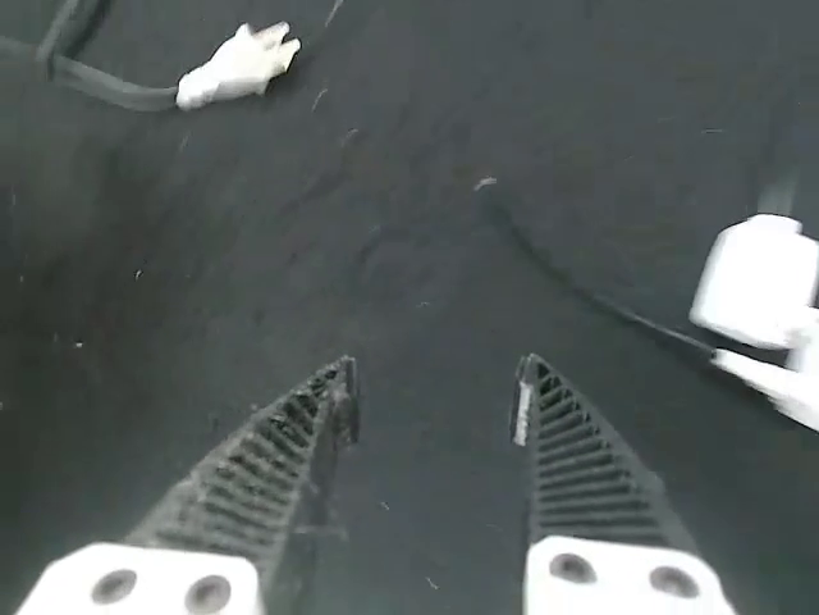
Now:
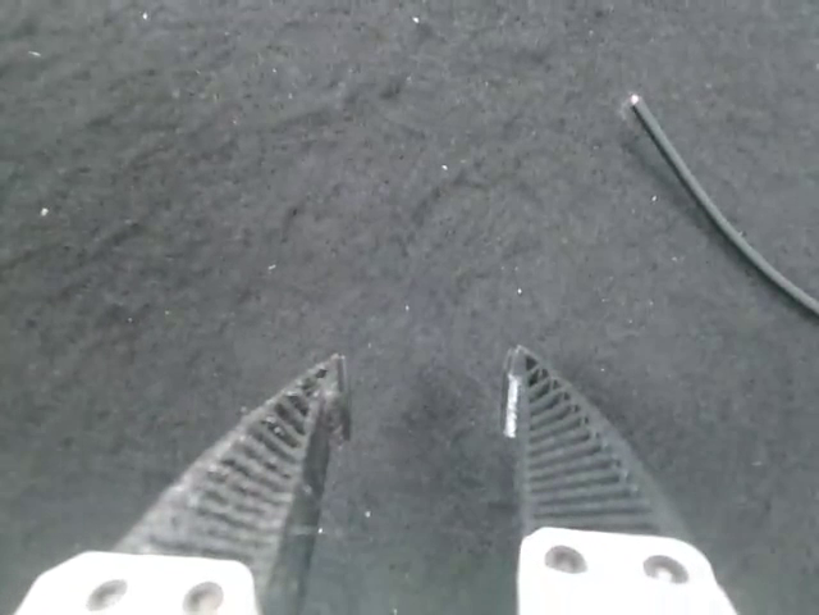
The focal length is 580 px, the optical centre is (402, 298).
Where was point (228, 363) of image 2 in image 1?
[239, 355]
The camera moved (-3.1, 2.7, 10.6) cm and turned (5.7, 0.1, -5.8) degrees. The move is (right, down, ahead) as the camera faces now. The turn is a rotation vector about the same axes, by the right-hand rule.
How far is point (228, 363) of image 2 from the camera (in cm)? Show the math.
In image 1: (239, 355)
Lens distortion: small
Without the rotation = (239, 355) rotated by (-5.7, -0.1, 5.8) degrees = (228, 397)
Disparity in y = 397 - 363 = 34 px
Pixels from centre = 397 - 298 = 99 px
Depth = (focal length * move down - pixels from centre * move ahead) / disparity = (580 * 2.7 - 99 * 10.6) / 34 = (1566 - 1049.4) / 34 = 516.6 / 34 = 15.2 cm
